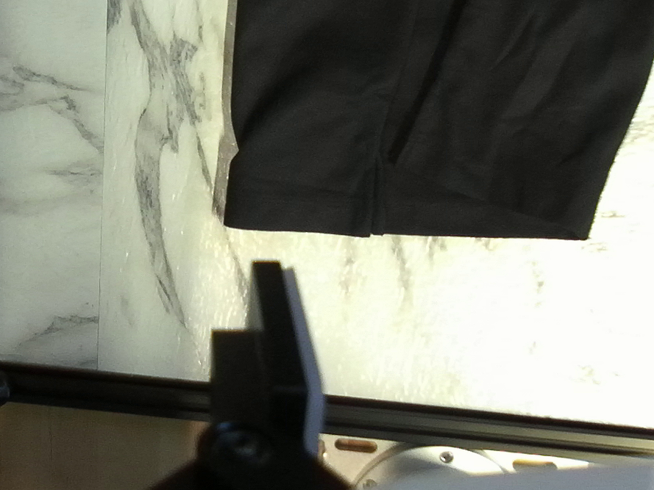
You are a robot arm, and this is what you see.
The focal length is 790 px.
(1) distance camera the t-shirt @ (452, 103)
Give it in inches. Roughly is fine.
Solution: It's about 20 in away.
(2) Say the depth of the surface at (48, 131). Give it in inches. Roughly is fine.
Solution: Roughly 20 in.
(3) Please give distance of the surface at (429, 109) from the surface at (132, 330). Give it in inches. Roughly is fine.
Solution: approx 10 in
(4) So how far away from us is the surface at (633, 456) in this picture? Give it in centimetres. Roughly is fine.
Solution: It's 55 cm away.
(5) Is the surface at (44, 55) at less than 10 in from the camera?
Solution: nope
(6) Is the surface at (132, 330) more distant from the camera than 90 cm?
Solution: nope
